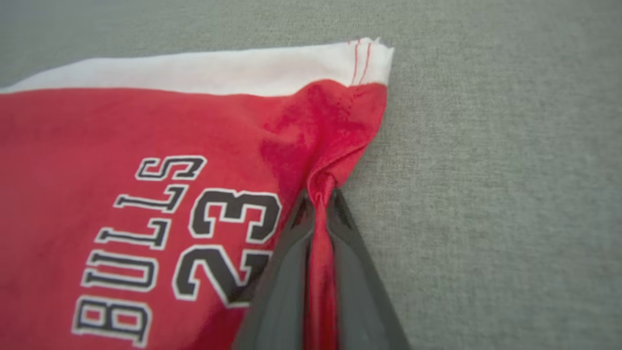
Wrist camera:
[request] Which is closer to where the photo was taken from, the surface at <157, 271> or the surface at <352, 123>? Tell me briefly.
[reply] The surface at <157, 271> is closer to the camera.
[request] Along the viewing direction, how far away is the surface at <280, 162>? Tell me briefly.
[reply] 3.5 inches from the camera.
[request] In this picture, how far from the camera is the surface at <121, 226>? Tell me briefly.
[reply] 3.2 inches, roughly.
